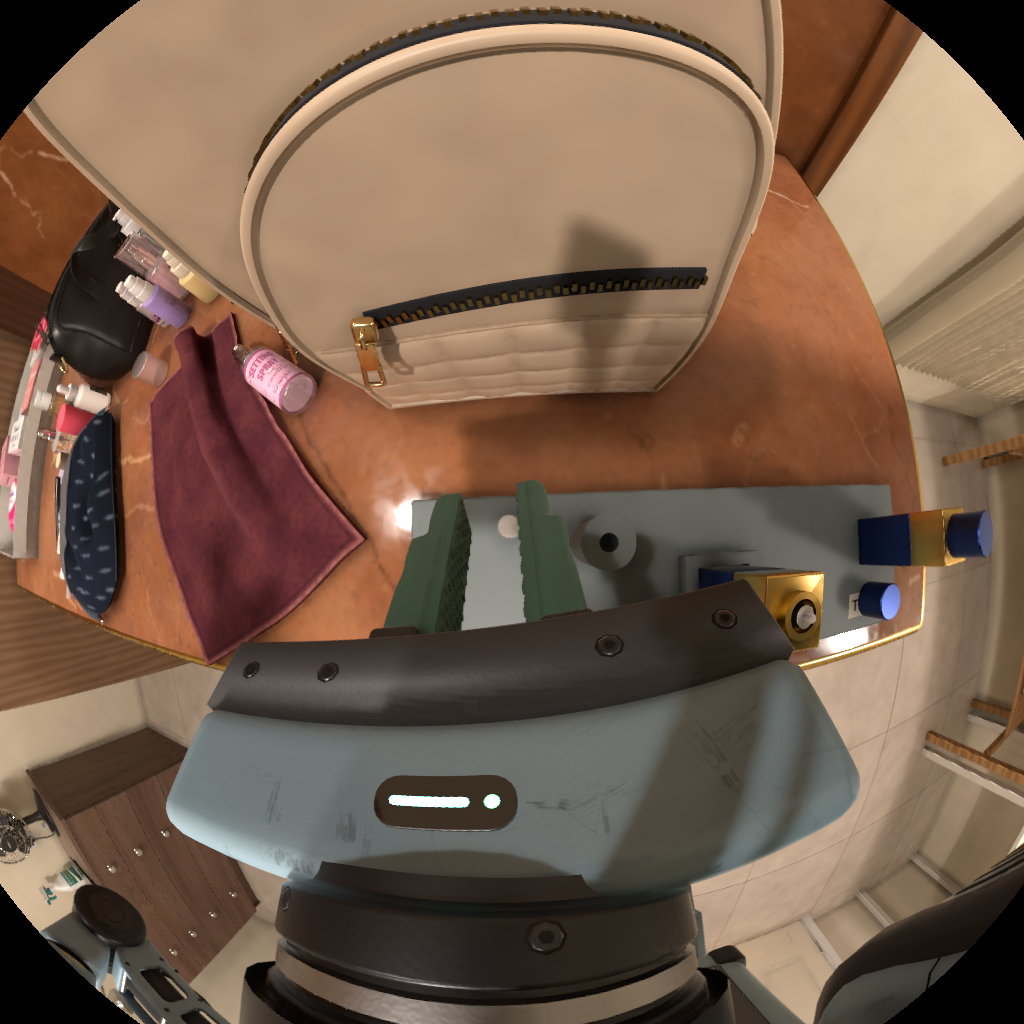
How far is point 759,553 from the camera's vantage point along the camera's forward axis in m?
0.207

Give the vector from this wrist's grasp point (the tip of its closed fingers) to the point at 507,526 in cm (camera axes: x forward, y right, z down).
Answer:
(5.4, 0.5, 0.9)

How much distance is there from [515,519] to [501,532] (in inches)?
0.41

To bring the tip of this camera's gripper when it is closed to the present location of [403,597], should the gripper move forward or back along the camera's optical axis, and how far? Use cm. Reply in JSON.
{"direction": "back", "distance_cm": 5.6}

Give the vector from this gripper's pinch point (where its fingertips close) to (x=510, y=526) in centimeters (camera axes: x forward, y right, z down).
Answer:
(5.3, 0.7, 0.9)

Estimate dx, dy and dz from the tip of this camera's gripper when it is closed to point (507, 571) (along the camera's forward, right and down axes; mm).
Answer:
(66, 5, 36)

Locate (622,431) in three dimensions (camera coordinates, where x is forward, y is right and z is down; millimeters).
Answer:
(233, 70, -51)

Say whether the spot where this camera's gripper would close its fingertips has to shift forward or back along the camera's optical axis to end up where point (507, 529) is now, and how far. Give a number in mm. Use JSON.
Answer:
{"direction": "forward", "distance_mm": 53}

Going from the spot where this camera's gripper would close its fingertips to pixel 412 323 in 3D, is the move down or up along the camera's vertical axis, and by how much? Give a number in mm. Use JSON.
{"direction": "up", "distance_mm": 67}

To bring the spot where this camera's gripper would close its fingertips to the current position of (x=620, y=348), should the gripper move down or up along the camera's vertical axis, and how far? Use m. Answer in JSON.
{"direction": "up", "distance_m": 0.073}

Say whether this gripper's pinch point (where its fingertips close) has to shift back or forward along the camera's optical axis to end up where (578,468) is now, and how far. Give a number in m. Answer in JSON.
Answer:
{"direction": "forward", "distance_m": 0.080}

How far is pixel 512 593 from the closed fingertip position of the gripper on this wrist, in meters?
0.082

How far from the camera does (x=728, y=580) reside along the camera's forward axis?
0.161 meters

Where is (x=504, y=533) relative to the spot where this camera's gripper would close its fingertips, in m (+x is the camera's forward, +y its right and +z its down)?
(0.053, 0.003, 0.013)

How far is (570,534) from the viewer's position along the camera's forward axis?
218 mm

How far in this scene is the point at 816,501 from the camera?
0.676 ft

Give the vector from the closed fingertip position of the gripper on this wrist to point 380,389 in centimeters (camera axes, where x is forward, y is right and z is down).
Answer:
(4.4, -6.6, -6.7)

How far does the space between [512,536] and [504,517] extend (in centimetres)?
1.1

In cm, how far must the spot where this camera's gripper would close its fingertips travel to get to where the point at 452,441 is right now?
10.3
